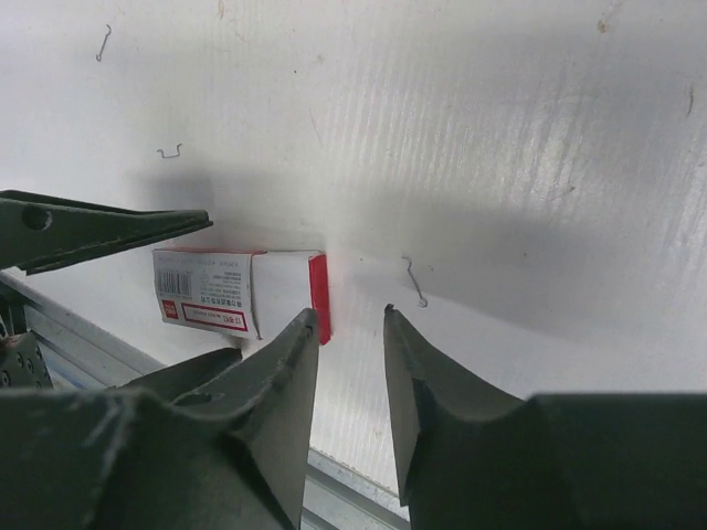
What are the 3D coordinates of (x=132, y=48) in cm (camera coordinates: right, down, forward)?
(-11.0, -10.9, 21.0)

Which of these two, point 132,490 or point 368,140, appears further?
point 368,140

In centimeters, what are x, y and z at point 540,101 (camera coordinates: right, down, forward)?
(5.5, -4.9, 12.5)

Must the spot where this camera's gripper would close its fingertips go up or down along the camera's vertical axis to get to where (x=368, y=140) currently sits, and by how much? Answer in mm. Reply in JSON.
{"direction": "up", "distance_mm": 64}

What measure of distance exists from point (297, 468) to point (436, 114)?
11.4cm

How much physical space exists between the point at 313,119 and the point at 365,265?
6.0 cm

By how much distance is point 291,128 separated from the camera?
173 mm

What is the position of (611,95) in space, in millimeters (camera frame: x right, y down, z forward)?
(70, -47, 116)

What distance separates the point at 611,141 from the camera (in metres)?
0.12

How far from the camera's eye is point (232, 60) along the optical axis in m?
0.18

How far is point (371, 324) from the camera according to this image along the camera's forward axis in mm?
174

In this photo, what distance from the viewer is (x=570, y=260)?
5.15 inches

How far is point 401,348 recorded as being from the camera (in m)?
0.10

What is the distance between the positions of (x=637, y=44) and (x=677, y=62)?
11 millimetres

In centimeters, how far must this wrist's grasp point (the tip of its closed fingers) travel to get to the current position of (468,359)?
4.6

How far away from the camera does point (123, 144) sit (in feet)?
0.76

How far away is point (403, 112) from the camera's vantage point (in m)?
0.15

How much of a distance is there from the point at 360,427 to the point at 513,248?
0.10 meters

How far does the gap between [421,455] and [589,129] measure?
0.10 m

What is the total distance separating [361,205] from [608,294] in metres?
0.09

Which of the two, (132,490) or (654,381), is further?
(654,381)

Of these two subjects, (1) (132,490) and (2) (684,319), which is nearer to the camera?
(1) (132,490)

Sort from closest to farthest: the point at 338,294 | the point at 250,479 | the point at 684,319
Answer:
the point at 250,479 → the point at 684,319 → the point at 338,294

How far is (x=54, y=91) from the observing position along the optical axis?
0.829ft

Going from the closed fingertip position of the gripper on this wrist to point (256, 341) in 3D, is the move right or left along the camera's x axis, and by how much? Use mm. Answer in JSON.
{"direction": "left", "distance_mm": 46}

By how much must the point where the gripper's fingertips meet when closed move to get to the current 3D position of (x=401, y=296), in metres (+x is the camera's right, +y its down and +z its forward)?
(0.019, -0.007, 0.014)

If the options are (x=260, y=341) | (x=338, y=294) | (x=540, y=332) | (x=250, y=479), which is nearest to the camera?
(x=250, y=479)
